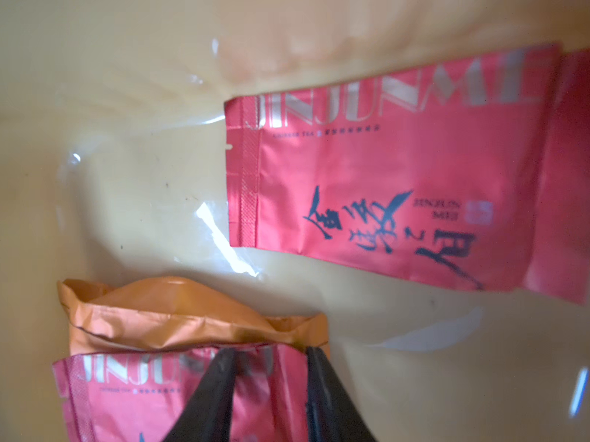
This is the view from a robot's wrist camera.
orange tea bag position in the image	(163, 310)
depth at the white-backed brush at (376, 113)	No white-backed brush in view
